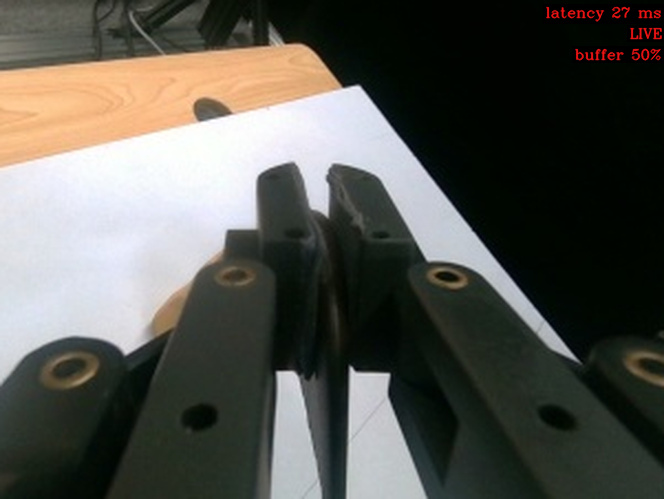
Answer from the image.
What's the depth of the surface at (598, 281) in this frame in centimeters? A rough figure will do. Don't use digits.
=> one hundred twenty-three centimetres
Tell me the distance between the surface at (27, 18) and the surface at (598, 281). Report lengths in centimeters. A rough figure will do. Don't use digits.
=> one hundred fifty-eight centimetres
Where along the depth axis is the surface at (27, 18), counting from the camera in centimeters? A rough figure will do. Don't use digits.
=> one hundred sixteen centimetres
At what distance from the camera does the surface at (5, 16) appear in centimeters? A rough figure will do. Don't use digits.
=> one hundred twelve centimetres
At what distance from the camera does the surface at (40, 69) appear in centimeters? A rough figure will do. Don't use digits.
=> thirty-eight centimetres
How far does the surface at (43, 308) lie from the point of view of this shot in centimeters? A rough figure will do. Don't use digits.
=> twenty-seven centimetres
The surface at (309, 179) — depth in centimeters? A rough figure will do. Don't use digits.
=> fifty centimetres
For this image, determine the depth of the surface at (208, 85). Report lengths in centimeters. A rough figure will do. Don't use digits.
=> fifty centimetres
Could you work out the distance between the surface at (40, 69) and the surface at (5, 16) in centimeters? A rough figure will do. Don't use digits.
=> one hundred three centimetres
